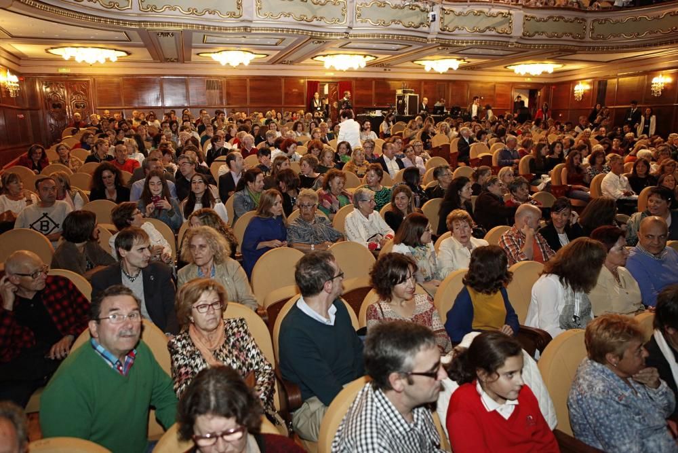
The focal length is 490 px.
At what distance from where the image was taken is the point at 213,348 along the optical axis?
2260 mm

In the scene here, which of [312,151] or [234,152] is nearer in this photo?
[234,152]

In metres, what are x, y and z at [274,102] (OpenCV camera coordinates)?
(-2.33, -4.47, 17.59)

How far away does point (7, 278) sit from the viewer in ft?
8.66

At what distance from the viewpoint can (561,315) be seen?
9.96 ft

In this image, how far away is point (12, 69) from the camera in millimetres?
12867

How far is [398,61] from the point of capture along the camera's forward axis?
15609 mm

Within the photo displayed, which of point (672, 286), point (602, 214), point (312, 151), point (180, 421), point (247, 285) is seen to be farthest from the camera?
point (312, 151)

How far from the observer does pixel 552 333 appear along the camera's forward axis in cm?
304

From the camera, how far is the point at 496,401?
6.25ft

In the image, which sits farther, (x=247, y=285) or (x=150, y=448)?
(x=247, y=285)

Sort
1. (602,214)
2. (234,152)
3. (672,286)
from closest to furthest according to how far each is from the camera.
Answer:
(672,286), (602,214), (234,152)

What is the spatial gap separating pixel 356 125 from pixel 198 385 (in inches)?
320

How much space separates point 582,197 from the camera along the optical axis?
7.39 m

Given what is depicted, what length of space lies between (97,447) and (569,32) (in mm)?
13138

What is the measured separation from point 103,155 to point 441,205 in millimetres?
5448

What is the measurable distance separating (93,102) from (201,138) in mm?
7148

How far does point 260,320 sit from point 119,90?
1579cm

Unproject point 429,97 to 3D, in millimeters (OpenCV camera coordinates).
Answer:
(3575, -5088, 19281)

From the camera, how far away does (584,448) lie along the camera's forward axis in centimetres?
204

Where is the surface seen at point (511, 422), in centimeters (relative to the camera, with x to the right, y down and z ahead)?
(67, 76, 190)

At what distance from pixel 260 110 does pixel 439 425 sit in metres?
16.5

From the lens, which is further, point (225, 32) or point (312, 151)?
point (225, 32)
